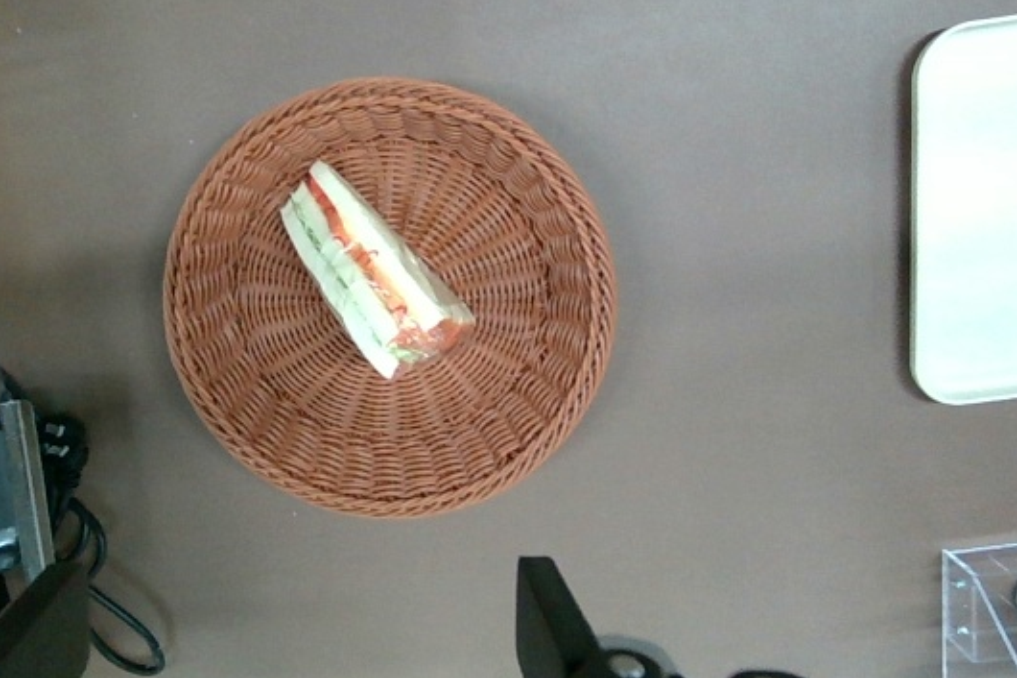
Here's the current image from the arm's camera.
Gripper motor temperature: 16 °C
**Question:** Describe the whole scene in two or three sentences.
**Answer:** A round woven basket sits on a plain greyish-brown surface with a wrapped sandwich inside it. A pale tray is partly visible on the right, above a clear plastic object in the lower corner. Black cables and a metal part are at the left, and dark gripper parts show along the bottom edge.

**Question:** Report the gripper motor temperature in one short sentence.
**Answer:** The gripper motor temperature is 16 °C.

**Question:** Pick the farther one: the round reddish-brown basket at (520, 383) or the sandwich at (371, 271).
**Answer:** the round reddish-brown basket

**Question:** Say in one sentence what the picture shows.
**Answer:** The picture shows a top-down view of a sandwich in a round wicker basket, with a pale tray at the right edge and parts of a gripper at the bottom.

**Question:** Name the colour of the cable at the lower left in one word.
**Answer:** Black

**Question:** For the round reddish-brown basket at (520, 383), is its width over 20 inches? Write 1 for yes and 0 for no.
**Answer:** 0

